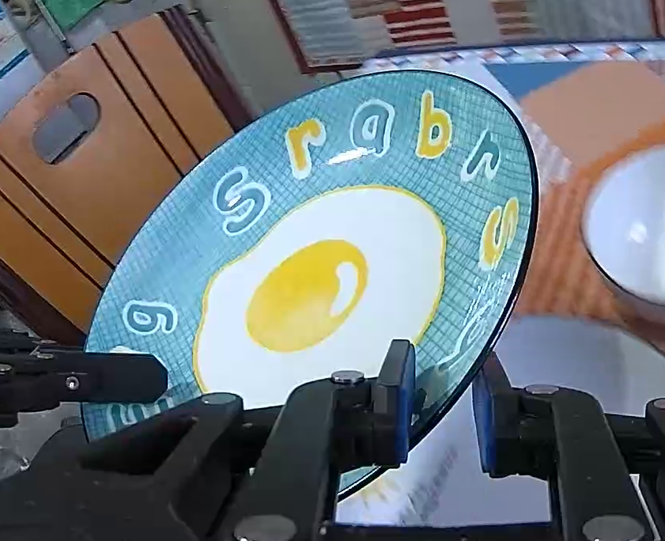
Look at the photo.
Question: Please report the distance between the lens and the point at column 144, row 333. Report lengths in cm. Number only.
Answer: 23.1

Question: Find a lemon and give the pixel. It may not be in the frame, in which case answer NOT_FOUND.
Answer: NOT_FOUND

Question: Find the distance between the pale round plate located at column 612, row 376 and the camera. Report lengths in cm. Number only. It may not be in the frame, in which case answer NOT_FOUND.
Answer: 26.0

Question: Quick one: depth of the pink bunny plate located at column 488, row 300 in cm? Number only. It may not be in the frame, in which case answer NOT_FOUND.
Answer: NOT_FOUND

